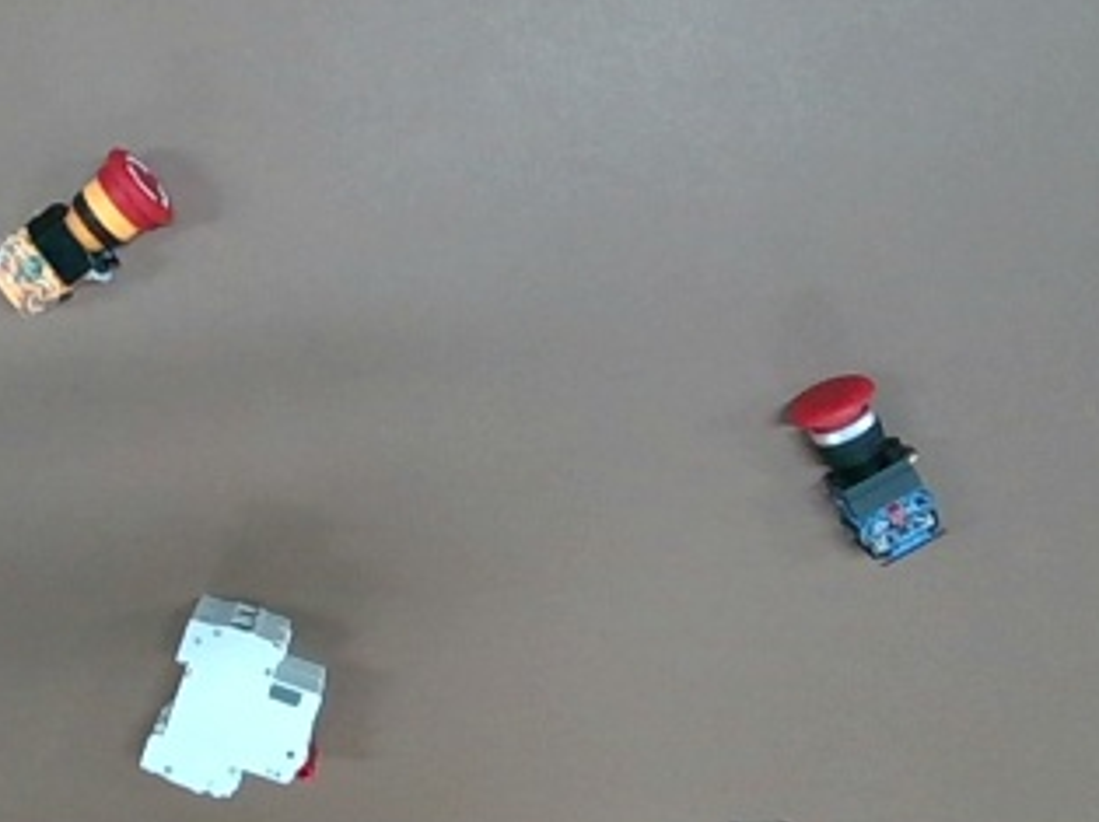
<question>In the real world, how wide is the white moulded circuit breaker? No need to be exact.</question>
<answer>roughly 0.06 meters</answer>
<question>I'd like the distance from the camera to the white moulded circuit breaker. No need to be exact.</question>
<answer>roughly 0.59 meters</answer>
